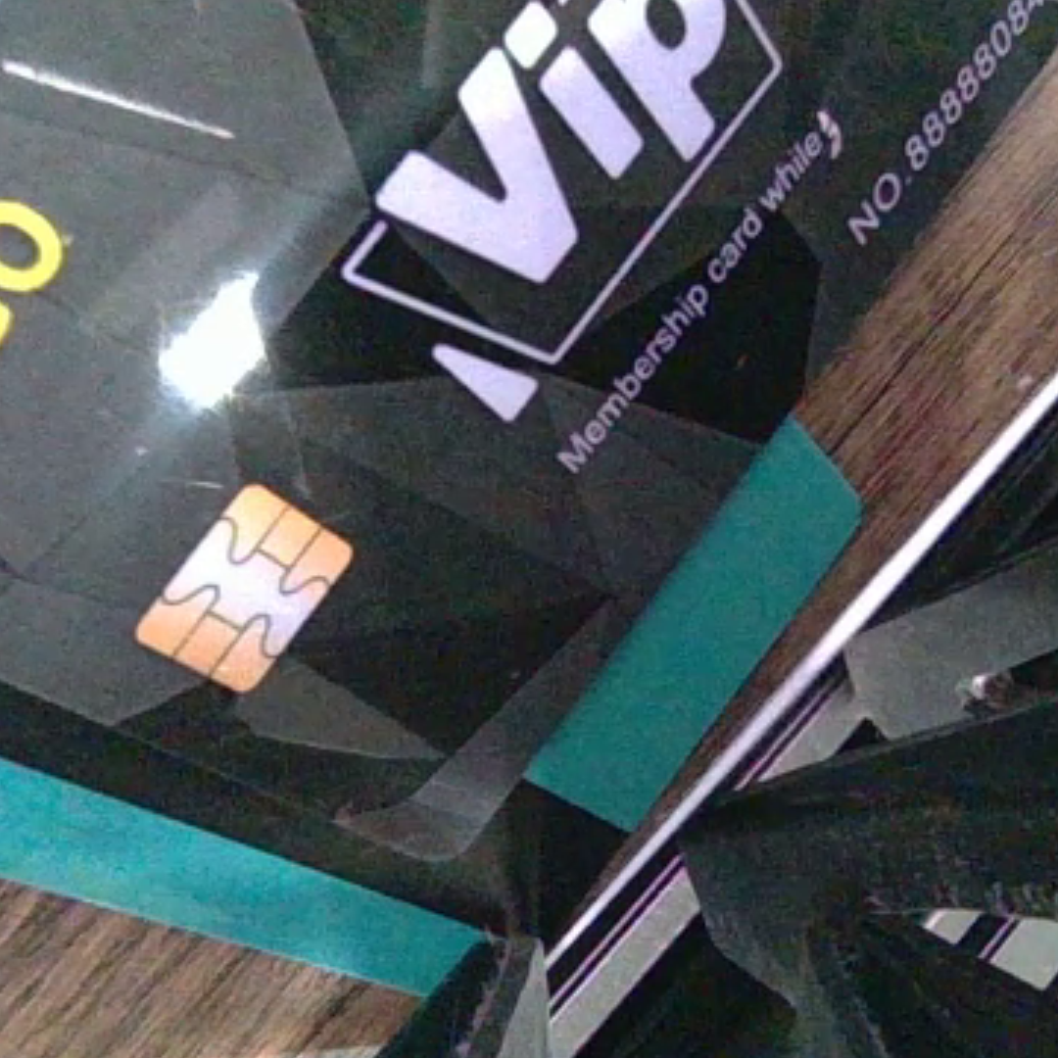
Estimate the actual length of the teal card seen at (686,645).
about 0.034 m
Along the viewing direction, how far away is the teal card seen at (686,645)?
about 0.093 m
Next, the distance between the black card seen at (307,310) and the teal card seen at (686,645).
about 0.042 m
